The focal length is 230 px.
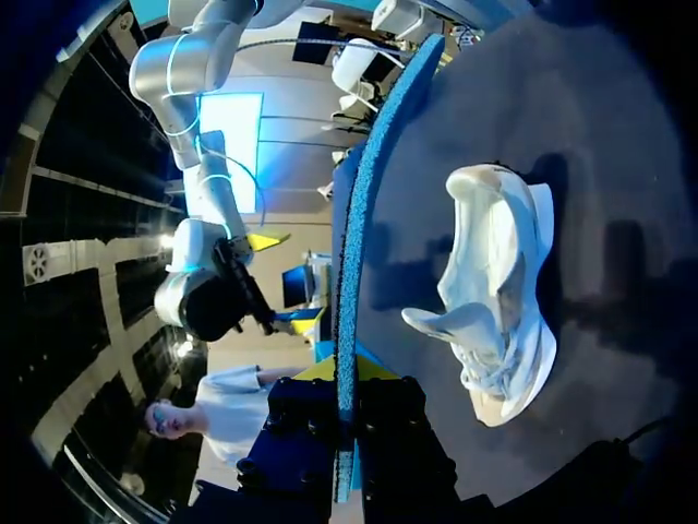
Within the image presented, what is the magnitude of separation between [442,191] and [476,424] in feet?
1.253

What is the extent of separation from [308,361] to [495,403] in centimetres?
271.5

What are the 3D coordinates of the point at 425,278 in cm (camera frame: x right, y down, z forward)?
(14.4, 2.1, 40.5)

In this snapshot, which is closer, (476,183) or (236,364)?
(476,183)

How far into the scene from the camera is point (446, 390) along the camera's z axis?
329mm

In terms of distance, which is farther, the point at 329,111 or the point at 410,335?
the point at 329,111

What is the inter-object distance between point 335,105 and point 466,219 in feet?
8.014

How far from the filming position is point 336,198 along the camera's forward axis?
0.943 metres

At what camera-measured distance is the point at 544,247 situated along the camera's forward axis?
0.171 meters

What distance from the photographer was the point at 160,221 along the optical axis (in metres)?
3.789

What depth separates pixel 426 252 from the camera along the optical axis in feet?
1.318

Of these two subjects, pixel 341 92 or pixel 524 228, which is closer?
pixel 524 228

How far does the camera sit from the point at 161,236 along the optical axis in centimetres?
392.4

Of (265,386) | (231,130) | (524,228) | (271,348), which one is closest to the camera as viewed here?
(524,228)

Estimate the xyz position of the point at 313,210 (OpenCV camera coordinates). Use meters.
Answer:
(-0.336, -0.572, 2.244)

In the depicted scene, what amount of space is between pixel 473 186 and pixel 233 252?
0.268m

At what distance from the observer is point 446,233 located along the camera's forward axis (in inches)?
13.78

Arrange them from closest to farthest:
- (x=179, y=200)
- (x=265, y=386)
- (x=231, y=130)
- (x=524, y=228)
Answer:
(x=524, y=228) < (x=265, y=386) < (x=231, y=130) < (x=179, y=200)

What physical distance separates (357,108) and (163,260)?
5046mm

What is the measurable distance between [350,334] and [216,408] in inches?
38.33

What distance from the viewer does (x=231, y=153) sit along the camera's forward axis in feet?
4.891

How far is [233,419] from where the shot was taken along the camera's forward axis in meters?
0.678

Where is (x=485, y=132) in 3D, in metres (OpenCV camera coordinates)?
(0.197, -0.191, 0.243)
